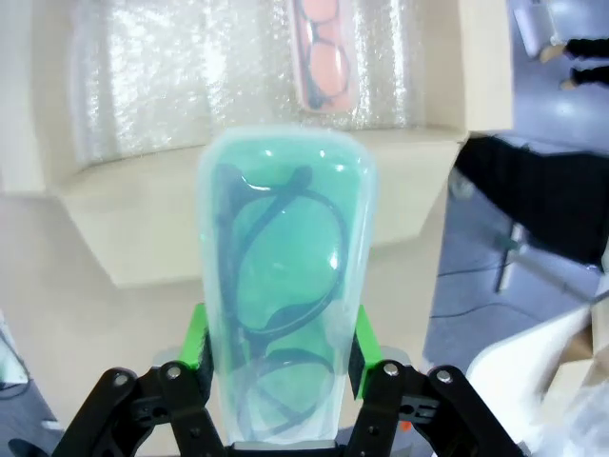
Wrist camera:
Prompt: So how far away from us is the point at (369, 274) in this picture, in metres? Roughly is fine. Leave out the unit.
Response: 0.43

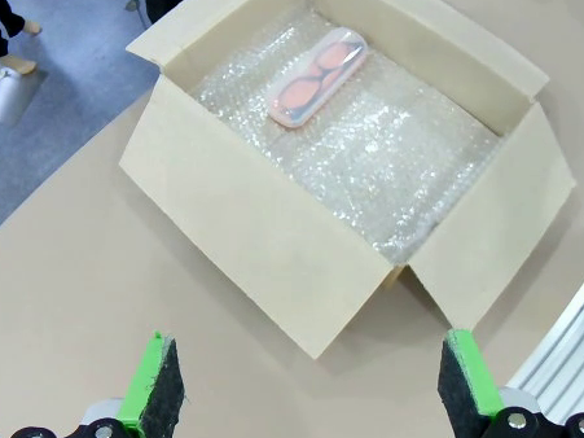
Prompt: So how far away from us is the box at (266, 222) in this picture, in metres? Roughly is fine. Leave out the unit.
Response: 0.47

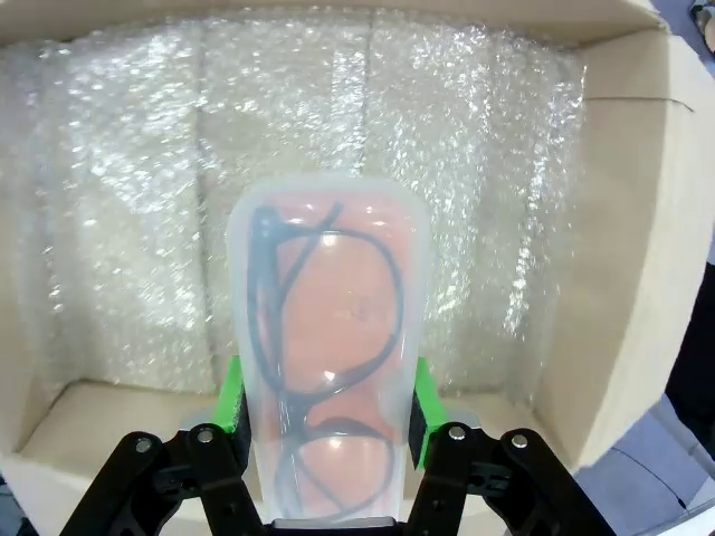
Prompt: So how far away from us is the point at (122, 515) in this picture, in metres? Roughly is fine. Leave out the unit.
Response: 0.07

